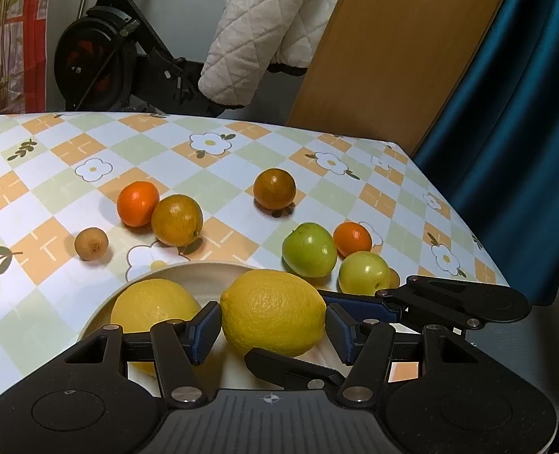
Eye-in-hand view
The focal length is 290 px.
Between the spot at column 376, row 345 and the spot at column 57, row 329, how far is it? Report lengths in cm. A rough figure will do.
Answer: I get 20 centimeters.
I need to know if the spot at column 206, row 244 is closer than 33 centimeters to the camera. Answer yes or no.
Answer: Yes
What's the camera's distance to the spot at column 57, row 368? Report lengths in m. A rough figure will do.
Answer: Somewhere near 0.06 meters.
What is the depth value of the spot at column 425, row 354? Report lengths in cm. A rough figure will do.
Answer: The camera is 7 centimeters from the spot at column 425, row 354.
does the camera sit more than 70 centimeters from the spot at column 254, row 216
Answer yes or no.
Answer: No
